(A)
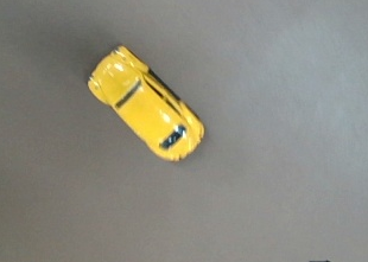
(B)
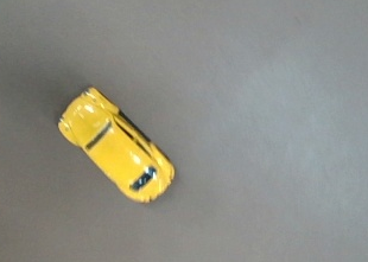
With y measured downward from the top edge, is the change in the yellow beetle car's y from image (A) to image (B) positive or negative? positive
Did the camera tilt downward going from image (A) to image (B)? no
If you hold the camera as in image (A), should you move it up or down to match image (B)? up
